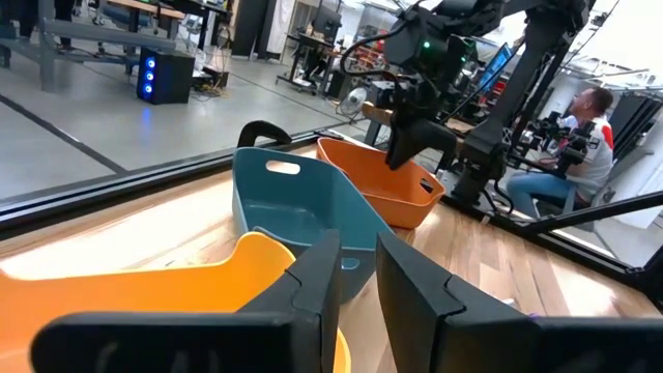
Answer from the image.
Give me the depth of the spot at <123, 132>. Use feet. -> about 8.7 ft
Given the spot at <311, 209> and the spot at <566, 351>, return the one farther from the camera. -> the spot at <311, 209>
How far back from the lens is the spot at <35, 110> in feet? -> about 8.3 ft
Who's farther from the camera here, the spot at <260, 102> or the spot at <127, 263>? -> the spot at <260, 102>
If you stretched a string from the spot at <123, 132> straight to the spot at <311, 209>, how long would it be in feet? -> about 9.0 ft
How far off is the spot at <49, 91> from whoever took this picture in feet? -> about 9.5 ft
